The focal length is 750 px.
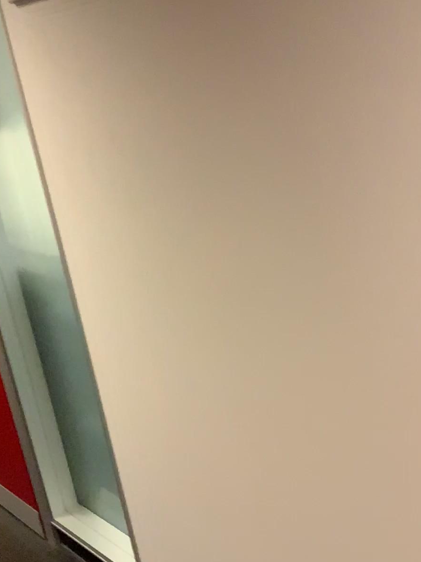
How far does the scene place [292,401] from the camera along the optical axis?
1.22 m

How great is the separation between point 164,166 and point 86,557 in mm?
1356

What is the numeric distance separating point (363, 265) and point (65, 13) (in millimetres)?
722

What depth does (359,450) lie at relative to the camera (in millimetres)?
1140

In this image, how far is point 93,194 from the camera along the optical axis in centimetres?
148

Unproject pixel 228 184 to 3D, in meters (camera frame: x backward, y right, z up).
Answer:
(-1.14, 0.03, 0.15)

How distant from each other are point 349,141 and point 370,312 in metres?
0.24

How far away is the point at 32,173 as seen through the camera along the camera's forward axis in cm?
192

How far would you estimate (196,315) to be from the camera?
1341 millimetres

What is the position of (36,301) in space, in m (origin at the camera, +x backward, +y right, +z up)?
(-2.07, -0.47, -0.05)

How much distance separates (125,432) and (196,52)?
3.09 ft

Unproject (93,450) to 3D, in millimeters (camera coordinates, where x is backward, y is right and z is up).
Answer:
(-2142, -326, -471)

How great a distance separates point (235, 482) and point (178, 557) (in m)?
0.40

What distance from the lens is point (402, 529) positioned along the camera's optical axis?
1.13 m

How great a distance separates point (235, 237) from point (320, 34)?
364 millimetres

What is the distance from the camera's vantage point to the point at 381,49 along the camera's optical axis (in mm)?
856

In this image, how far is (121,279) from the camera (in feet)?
4.95

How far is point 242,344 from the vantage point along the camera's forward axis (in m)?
1.26
